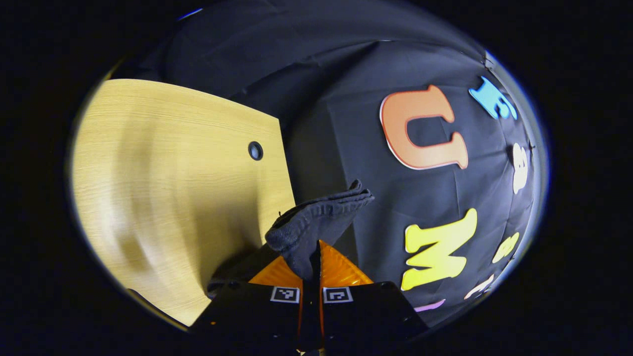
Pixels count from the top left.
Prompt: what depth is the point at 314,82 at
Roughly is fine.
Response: Around 433 mm

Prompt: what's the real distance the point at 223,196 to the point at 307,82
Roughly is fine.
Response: Around 459 mm

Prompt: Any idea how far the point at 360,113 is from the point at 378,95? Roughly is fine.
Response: Around 88 mm

